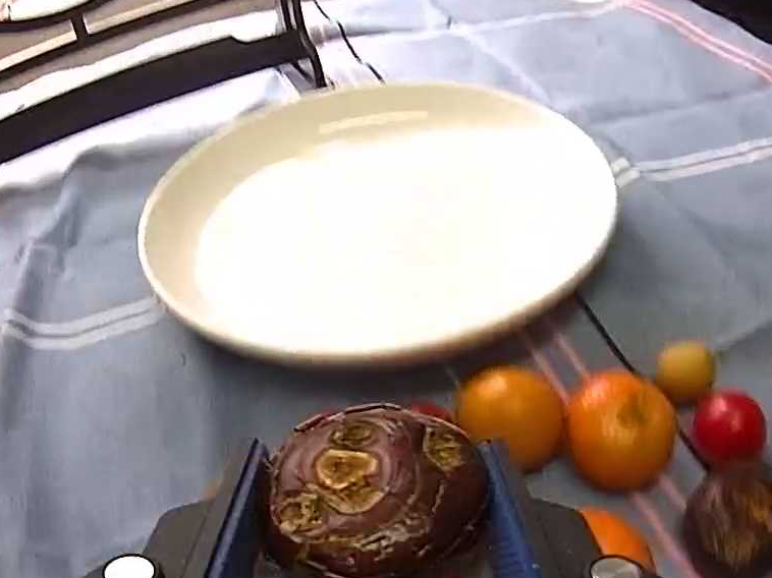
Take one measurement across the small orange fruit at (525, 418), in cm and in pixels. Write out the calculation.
Actual size ≈ 4.2 cm
Edges: (467, 381), (560, 441)
Apparent size = √((560 - 467)² + (441 - 381)²) = 111 px
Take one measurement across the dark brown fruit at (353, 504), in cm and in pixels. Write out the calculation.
Actual size ≈ 3.7 cm
Edges: (270, 495), (484, 519)
Apparent size = √((484 - 270)² + (519 - 495)²) = 215 px
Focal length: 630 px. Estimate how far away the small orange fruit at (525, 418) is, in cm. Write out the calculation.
Distance = focal length · actual size / apparent size = 630 · 4.2 / 111 = 23.8 cm
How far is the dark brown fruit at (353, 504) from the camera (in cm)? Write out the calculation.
Distance = focal length · actual size / apparent size = 630 · 3.7 / 215 = 10.8 cm
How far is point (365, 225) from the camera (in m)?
0.350
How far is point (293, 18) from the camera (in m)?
0.483
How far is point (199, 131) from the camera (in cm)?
49.0
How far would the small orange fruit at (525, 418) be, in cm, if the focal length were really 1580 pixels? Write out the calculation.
Distance = focal length · actual size / apparent size = 1580 · 4.2 / 111 = 59.8 cm
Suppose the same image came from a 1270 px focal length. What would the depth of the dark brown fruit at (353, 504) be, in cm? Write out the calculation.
Distance = focal length · actual size / apparent size = 1270 · 3.7 / 215 = 21.9 cm
